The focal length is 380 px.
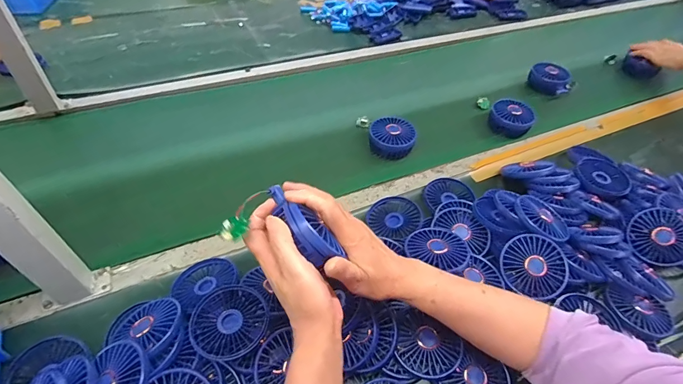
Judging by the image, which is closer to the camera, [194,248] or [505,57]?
[194,248]

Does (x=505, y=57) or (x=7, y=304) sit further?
(x=505, y=57)

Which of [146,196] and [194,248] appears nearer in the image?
[194,248]

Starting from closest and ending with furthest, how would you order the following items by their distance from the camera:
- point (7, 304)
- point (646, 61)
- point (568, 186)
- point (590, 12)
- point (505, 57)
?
1. point (7, 304)
2. point (568, 186)
3. point (646, 61)
4. point (590, 12)
5. point (505, 57)

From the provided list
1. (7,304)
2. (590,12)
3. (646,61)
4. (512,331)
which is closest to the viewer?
(512,331)

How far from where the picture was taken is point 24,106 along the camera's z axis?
0.726 m

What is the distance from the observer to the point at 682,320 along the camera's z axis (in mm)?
519

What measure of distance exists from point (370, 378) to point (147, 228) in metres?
0.423

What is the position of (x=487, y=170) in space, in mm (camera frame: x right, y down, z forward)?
(264, -39, 684)

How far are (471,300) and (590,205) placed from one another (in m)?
0.326

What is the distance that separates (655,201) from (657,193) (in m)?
0.019

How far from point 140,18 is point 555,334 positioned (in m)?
1.163

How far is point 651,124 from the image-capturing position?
32.23 inches

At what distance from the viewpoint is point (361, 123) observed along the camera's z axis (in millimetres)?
769

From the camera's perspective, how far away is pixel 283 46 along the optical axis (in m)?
0.970

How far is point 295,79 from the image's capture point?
2.432 feet

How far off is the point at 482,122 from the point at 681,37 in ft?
3.936

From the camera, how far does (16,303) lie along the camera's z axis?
0.489 m

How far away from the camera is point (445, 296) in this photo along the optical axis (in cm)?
39.9

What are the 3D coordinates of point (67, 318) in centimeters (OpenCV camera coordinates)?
(-33.9, 15.8, 47.7)

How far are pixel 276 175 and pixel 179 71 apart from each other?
35.0 cm

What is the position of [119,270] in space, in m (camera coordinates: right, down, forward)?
(-0.304, 0.108, 0.527)

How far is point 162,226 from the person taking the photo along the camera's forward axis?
0.638 metres
